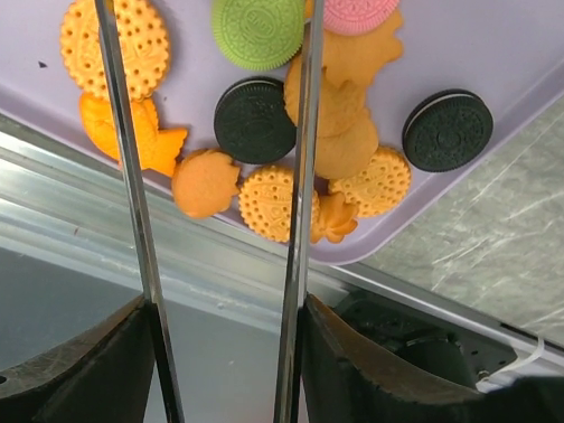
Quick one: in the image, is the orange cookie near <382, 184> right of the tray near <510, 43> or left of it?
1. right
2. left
2. left
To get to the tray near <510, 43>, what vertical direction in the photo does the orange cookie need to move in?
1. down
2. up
2. up
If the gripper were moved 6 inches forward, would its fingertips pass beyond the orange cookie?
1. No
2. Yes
2. Yes
